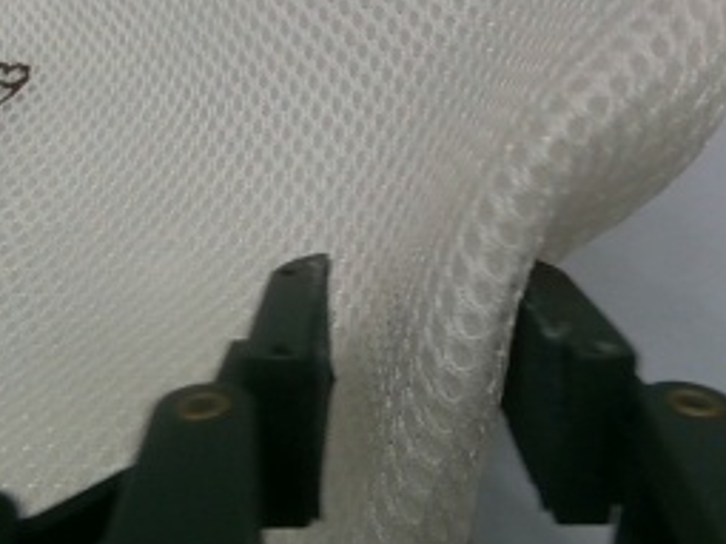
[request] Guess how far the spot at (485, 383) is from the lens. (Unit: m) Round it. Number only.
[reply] 0.09
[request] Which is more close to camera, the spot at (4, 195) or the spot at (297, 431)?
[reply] spot at (297, 431)
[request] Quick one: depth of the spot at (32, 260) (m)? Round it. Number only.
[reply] 0.16
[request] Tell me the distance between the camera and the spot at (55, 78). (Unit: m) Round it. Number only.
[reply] 0.18
